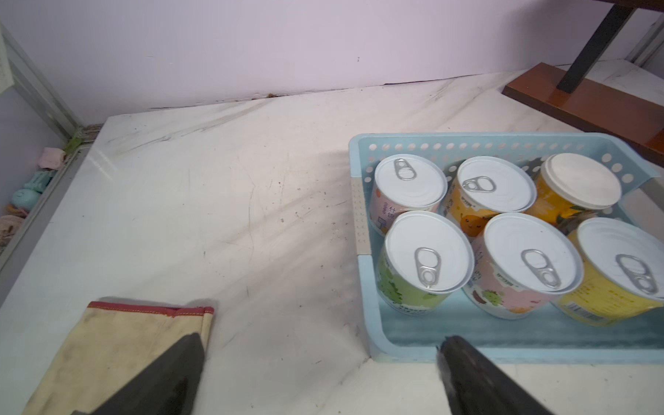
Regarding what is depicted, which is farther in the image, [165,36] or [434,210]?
[165,36]

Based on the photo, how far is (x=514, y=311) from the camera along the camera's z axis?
0.748 ft

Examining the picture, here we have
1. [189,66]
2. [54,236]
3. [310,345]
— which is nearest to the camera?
[310,345]

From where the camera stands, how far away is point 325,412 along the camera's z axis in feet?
0.659

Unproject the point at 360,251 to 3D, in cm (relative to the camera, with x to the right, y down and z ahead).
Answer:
(2.1, 3.2, 19.3)

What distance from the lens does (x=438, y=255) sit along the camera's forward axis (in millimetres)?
217

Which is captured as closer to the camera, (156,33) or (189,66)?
(156,33)

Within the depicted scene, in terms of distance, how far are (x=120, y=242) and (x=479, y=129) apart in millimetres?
548

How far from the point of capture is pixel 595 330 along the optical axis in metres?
0.241

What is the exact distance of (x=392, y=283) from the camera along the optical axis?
0.224m

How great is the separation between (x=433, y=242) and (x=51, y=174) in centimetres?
58.2

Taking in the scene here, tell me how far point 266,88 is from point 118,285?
0.378m

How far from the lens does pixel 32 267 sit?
0.270 meters

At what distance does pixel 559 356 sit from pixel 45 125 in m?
0.709

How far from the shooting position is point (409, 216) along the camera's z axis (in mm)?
239

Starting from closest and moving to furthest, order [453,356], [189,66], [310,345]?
[453,356] → [310,345] → [189,66]

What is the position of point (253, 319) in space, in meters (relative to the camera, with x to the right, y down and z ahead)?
(-0.078, 0.104, 0.241)

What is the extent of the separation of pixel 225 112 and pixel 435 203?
15.66 inches

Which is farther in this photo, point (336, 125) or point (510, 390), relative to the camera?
point (336, 125)

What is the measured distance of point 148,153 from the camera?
386 mm

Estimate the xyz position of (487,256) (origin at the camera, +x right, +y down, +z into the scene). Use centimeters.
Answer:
(13.6, 4.1, 22.2)

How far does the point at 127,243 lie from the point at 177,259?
2.85 inches

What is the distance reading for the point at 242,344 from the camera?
0.748ft
